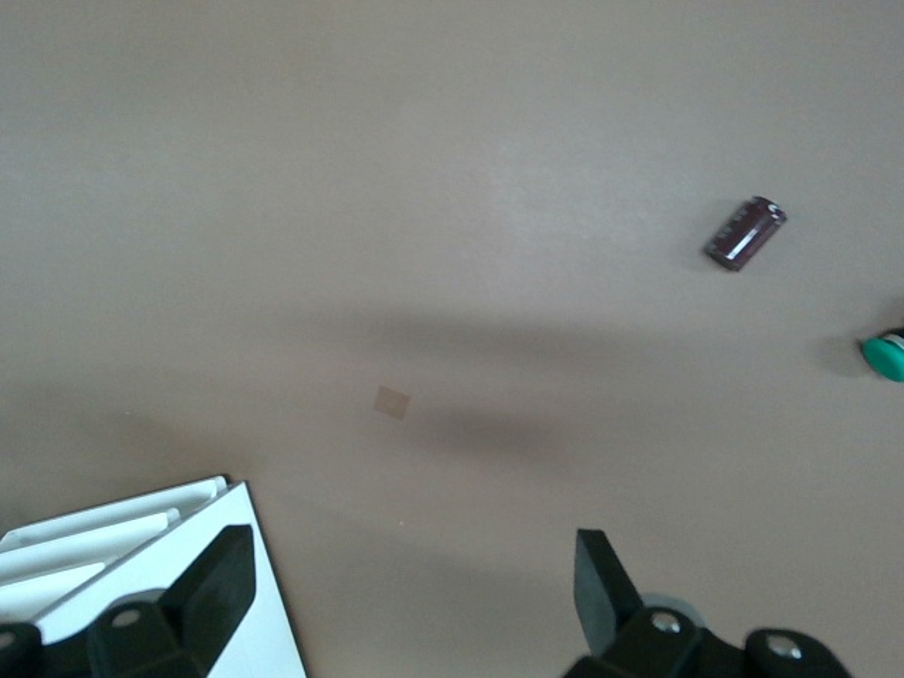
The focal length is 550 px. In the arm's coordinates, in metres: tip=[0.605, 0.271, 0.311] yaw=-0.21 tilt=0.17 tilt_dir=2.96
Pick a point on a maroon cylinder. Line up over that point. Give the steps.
Maroon cylinder: at (757, 218)
Going straight down, the gripper lands at: (502, 366)
Error right in the picture: about 0.191 m
Error up in the picture: about 0.118 m
Picture right, in the arm's axes = (cos(yaw), sin(yaw)) = (cos(-0.21), sin(-0.21)) = (0.978, -0.208)
Picture up, in the arm's axes = (-sin(yaw), cos(yaw)) = (0.208, 0.978)
Move = error right * picture right + error up * picture up = 0.191 * (0.978, -0.208) + 0.118 * (0.208, 0.978) = (0.211, 0.076) m
Target = tip + move = (0.605, 0.271) + (0.211, 0.076) = (0.816, 0.347) m
Distance to move = sqrt(0.211^2 + 0.076^2) = 0.224 m
Lined up before moving (within 0.02 m)? 0.224 >= 0.02, so no
